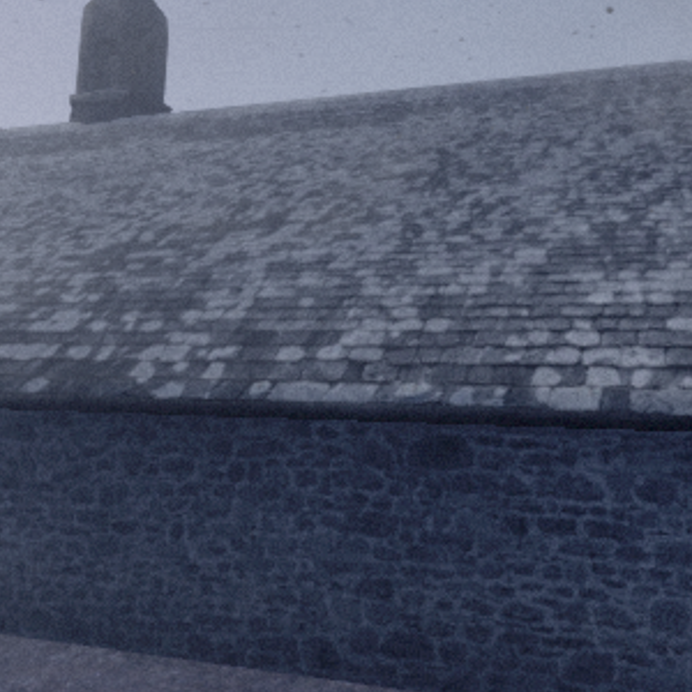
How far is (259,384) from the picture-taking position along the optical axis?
8976 millimetres

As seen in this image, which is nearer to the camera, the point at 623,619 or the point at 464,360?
the point at 623,619

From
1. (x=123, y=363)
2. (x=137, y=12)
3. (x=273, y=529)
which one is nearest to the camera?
(x=273, y=529)

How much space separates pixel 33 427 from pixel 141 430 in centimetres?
164

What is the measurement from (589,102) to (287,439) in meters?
8.43

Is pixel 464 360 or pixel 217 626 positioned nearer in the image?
pixel 464 360

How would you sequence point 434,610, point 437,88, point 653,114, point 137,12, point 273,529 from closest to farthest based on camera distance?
point 434,610
point 273,529
point 653,114
point 437,88
point 137,12

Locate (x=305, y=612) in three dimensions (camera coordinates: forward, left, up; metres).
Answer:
(8.58, 0.34, -2.83)

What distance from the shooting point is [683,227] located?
877 centimetres

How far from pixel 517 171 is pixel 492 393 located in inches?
195

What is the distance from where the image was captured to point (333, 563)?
845cm

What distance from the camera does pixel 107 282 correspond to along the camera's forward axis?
1207cm

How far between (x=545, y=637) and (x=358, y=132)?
10.3m

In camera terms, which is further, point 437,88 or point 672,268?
point 437,88

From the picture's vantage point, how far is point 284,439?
28.8 feet

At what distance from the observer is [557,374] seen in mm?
7568

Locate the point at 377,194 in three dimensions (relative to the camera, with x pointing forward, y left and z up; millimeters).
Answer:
(11945, -556, 2499)

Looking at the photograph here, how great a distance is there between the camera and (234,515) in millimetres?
9033

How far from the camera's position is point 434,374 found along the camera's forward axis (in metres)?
8.17

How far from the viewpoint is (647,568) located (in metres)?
6.94

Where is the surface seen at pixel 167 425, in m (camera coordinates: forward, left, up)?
(9.49, 2.02, -0.88)

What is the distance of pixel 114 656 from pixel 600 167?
8937mm

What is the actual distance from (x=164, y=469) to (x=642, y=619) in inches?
221
